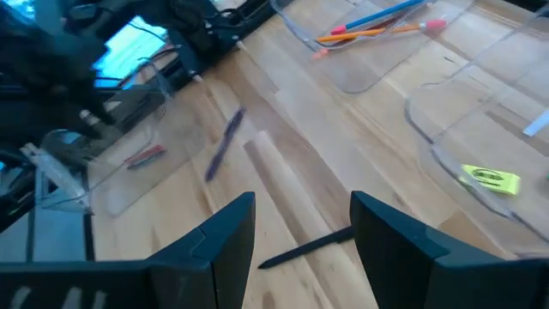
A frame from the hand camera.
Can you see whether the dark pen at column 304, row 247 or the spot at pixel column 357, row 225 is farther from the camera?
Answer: The dark pen at column 304, row 247
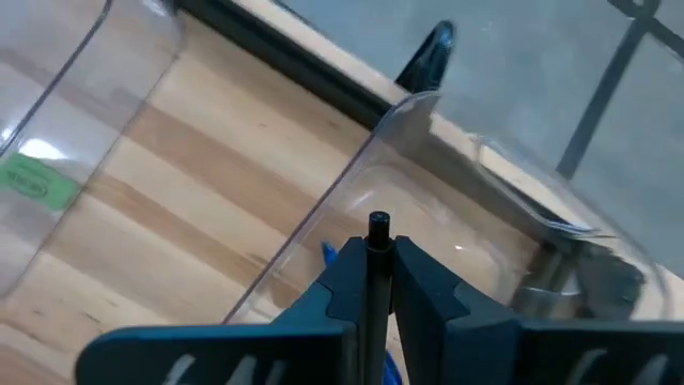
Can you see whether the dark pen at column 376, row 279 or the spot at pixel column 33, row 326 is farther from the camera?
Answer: The spot at pixel column 33, row 326
